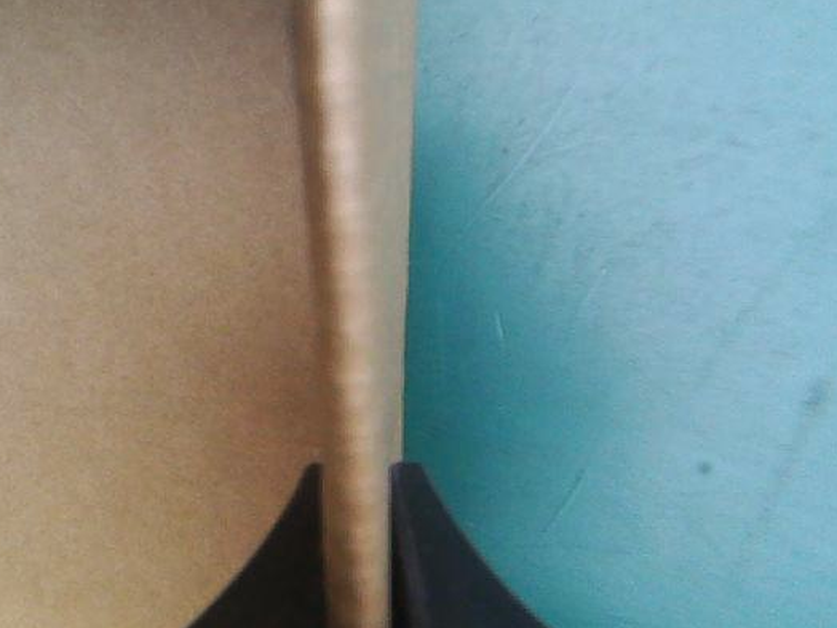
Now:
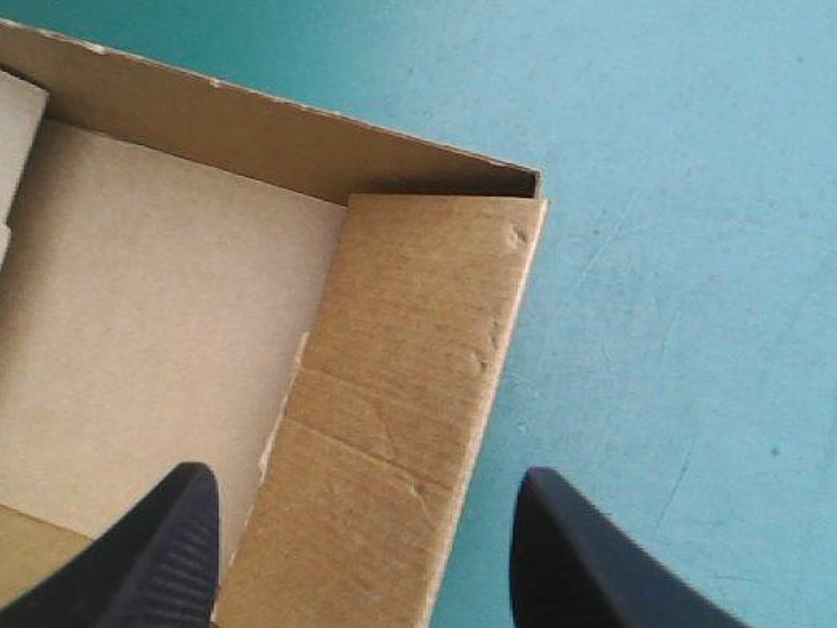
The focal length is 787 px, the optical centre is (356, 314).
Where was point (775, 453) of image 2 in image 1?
[705, 469]
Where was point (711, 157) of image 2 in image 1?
[687, 41]
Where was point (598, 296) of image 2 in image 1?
[496, 240]
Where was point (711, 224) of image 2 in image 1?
[670, 145]
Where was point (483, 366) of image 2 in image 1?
moved
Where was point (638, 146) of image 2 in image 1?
[580, 18]
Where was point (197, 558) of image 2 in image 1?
on the gripper
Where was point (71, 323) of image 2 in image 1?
out of view
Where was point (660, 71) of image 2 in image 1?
out of view
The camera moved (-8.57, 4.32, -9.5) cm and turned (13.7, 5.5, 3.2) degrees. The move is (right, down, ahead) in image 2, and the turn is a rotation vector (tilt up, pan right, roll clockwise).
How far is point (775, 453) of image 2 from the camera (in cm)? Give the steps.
Same point in image 1: (705, 469)
Lens distortion: small
Without the rotation = (705, 469) rotated by (-13.7, -5.5, -3.2) degrees = (654, 649)
Disparity in y = 649 - 453 = 196 px
Pixels from centre = 649 - 314 = 335 px
Depth = (focal length × move down - pixels from centre × move ahead) / disparity = (787 × 4.32 - 335 × (-9.5)) / 196 = (3399.84 - (-3182.5)) / 196 = 6582.34 / 196 = 33.6 cm
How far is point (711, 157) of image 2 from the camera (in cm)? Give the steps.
Same point in image 1: (687, 41)
Lens distortion: small
Without the rotation = (687, 41) rotated by (-13.7, -5.5, -3.2) degrees = (577, 230)
Disparity in x = 577 - 711 = -134 px
Pixels from centre = 577 - 356 = 221 px
Depth = (focal length × move right - pixels from centre × move ahead) / disparity = (787 × (-8.57) - 221 × (-9.5)) / (-134) = (-6744.59 - (-2099.5)) / (-134) = -4645.09 / (-134) = 34.7 cm
